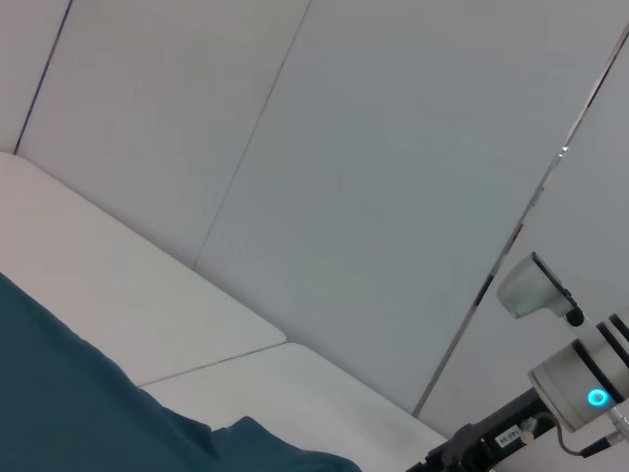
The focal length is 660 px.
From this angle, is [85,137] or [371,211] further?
[85,137]

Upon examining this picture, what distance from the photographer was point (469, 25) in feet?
2.660

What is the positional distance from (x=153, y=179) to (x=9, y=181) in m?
0.203

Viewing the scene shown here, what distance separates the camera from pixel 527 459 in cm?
79.0

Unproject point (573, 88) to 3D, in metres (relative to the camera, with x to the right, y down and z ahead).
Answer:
(0.295, -0.168, 0.762)

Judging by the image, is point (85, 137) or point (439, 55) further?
point (85, 137)

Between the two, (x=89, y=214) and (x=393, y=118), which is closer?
(x=393, y=118)

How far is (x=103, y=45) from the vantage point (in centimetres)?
104.1

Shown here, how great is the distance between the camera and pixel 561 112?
0.768 metres

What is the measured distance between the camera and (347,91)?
2.891 ft

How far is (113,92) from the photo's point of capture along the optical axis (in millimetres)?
1038

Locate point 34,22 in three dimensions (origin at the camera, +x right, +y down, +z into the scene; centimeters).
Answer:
(-42.8, -32.7, 102.4)

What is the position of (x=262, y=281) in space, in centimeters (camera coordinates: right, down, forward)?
(-7.3, 6.5, 93.8)

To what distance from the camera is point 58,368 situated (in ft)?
1.855

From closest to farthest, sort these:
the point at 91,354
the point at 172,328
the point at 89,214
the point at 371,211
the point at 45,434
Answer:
the point at 45,434, the point at 91,354, the point at 172,328, the point at 371,211, the point at 89,214

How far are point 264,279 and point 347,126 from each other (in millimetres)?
245

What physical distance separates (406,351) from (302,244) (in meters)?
0.202

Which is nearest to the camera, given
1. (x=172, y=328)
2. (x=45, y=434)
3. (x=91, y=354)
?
(x=45, y=434)

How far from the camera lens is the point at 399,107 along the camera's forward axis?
0.850m

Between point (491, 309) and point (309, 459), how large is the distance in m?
0.335

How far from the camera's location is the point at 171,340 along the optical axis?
2.393ft

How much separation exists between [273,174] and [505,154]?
1.039 ft

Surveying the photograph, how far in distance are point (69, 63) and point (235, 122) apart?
0.318 meters
